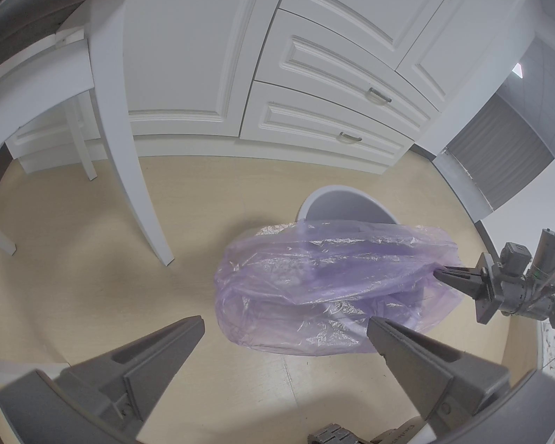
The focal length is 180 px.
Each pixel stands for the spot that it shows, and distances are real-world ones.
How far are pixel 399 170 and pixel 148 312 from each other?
145.2cm

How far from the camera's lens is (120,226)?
357mm

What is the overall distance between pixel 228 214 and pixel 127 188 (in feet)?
1.013

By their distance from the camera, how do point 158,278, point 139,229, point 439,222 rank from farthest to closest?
point 439,222 > point 139,229 > point 158,278

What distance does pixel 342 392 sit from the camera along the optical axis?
0.296 meters

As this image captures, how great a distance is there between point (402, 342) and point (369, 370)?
0.468 m

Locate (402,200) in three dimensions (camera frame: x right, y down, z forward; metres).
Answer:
(0.671, -0.123, 0.854)

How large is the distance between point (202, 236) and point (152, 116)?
1.142 feet

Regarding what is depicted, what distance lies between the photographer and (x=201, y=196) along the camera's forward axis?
476 millimetres

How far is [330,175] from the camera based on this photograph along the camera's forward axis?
28.65 inches

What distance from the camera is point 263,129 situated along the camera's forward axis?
1.722ft

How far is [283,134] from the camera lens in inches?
21.94

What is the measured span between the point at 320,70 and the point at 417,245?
48.2 centimetres

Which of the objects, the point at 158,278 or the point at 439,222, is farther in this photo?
the point at 439,222

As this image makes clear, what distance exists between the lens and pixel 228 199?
1.637ft

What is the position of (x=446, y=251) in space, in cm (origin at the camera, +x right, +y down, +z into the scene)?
(24.4, 4.0, 19.8)

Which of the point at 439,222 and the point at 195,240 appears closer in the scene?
the point at 195,240

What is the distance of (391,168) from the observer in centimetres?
104.2

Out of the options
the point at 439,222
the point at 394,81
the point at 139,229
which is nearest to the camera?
the point at 139,229

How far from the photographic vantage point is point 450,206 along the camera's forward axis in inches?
47.83

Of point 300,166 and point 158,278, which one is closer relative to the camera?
point 158,278

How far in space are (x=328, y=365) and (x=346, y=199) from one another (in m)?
0.365

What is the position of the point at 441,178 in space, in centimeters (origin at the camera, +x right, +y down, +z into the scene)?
(185.2, -51.8, 158.0)
